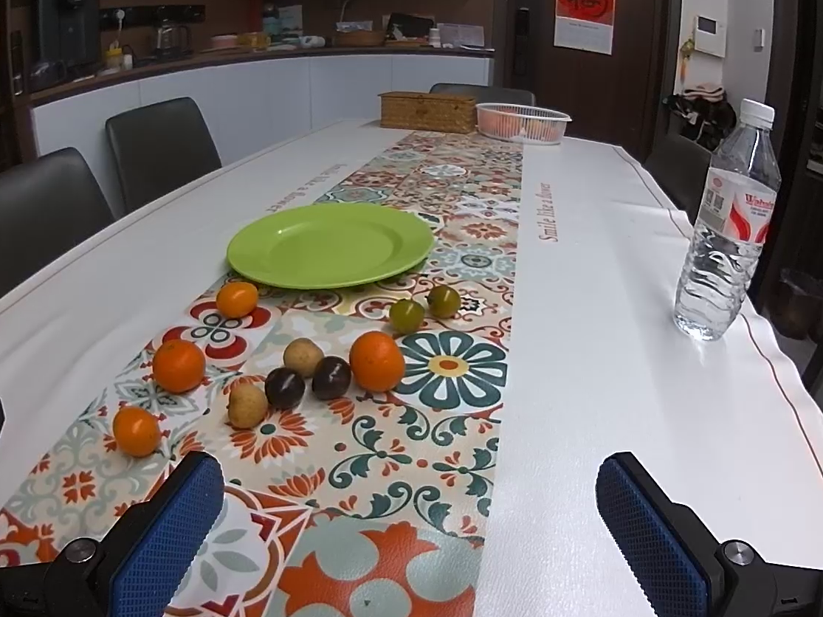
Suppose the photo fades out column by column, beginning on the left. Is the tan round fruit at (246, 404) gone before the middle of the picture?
Yes
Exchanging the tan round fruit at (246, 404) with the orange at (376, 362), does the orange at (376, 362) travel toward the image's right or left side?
Left
